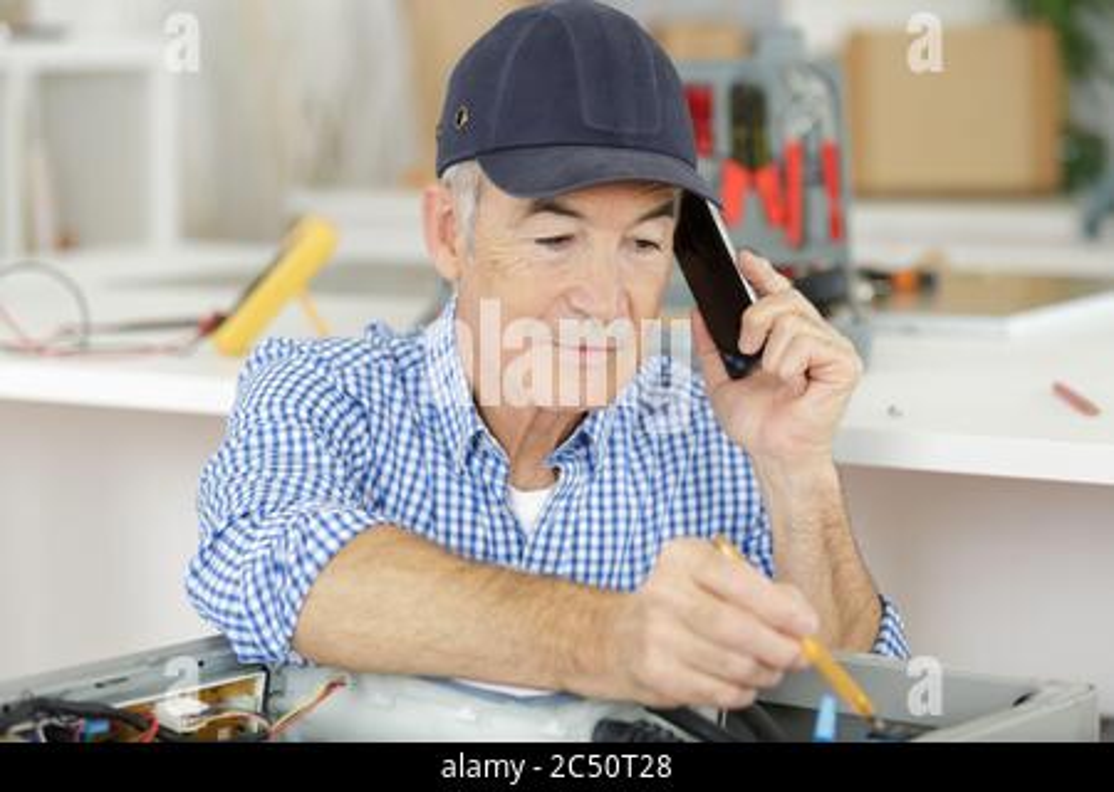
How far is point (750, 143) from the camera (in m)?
2.385
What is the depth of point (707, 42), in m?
5.516
